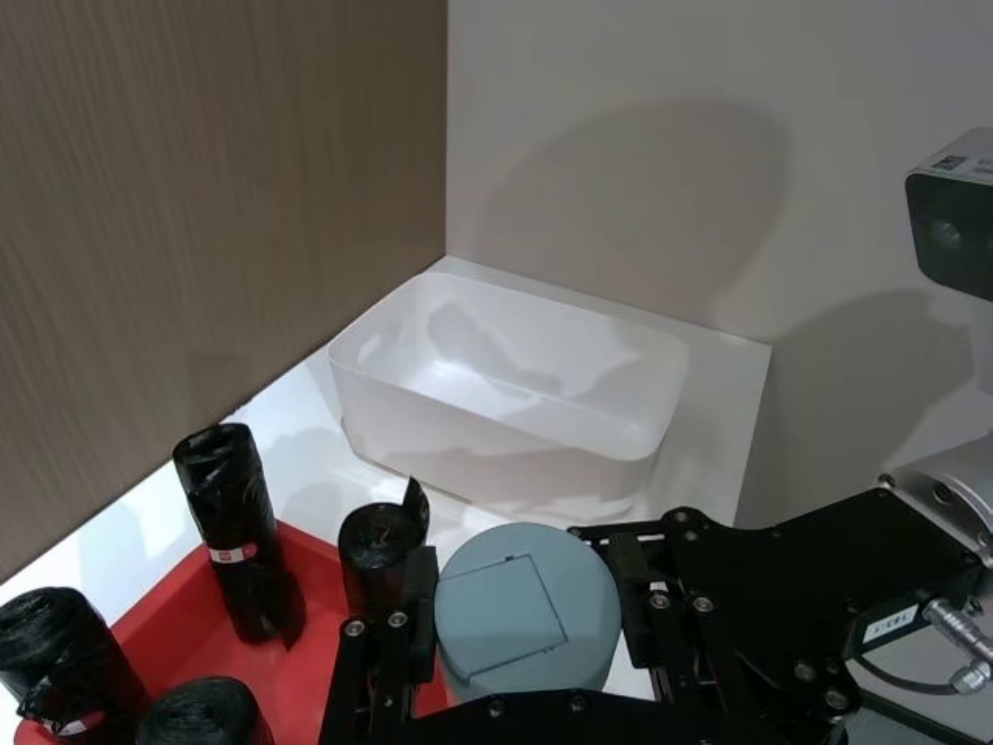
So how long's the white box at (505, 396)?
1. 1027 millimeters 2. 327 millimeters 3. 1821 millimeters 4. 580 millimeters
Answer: 2
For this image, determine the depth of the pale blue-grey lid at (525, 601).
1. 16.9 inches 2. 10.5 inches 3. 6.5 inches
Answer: 3
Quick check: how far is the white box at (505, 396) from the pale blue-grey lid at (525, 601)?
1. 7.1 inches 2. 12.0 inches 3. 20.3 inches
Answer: 3
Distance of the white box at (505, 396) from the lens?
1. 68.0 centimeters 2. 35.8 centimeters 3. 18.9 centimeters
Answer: 1
